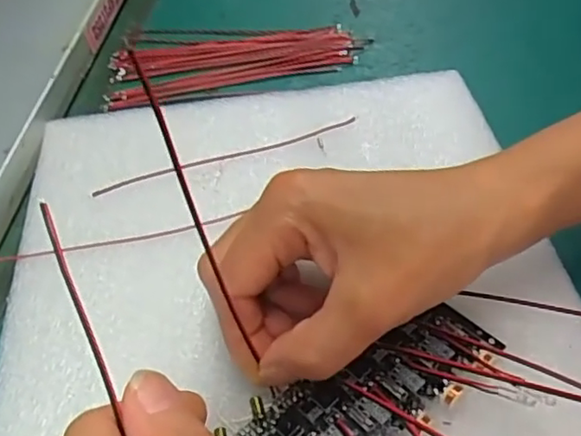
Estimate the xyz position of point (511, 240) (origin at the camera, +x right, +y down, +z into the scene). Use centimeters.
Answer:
(6.8, 0.7, 18.8)

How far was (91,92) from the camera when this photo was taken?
14.04 inches

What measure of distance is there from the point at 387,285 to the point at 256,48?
229 millimetres

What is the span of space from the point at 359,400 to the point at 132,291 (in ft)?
0.331

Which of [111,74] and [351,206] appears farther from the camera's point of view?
[111,74]

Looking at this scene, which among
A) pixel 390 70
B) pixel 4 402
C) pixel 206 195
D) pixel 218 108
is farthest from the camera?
pixel 390 70

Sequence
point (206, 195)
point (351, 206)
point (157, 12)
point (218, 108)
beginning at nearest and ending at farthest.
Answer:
point (351, 206) → point (206, 195) → point (218, 108) → point (157, 12)

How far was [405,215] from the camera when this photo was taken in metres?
0.184

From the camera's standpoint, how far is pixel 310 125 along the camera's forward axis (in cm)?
30.5

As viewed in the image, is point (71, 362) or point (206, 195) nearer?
point (71, 362)

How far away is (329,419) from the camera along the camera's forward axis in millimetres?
201

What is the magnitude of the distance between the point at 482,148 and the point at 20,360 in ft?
0.706

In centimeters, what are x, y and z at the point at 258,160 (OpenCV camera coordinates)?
(-1.5, -2.7, 29.2)

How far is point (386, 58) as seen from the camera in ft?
1.179

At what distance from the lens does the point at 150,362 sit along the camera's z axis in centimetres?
22.4

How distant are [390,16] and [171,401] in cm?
31.1

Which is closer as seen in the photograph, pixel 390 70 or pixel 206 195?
pixel 206 195

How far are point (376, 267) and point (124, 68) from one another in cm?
24.1

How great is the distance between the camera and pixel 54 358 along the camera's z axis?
0.227 meters

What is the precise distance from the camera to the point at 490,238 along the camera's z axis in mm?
184

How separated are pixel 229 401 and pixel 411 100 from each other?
0.589 ft

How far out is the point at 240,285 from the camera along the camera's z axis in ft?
0.637

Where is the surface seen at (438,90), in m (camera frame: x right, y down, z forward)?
(0.076, -0.066, 0.317)
